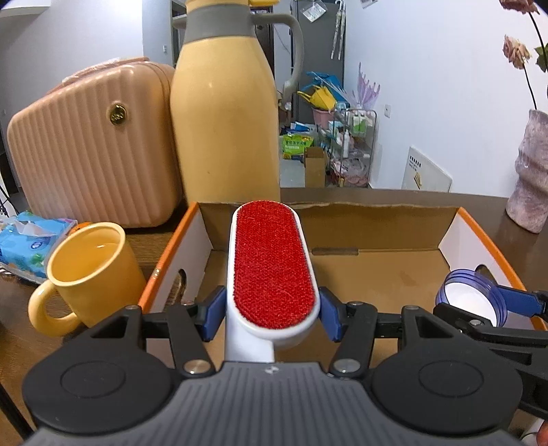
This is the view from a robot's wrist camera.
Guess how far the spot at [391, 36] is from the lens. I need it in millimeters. Its depth is about 1165 mm.
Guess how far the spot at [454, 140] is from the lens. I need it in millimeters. Its depth is about 845 mm.
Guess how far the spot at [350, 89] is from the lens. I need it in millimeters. Its depth is about 2153 mm.
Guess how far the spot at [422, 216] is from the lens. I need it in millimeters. Its depth is about 271 mm.
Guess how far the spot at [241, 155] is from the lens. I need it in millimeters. Its depth is about 292 mm.
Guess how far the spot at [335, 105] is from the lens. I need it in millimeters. Its depth is about 1969 mm.
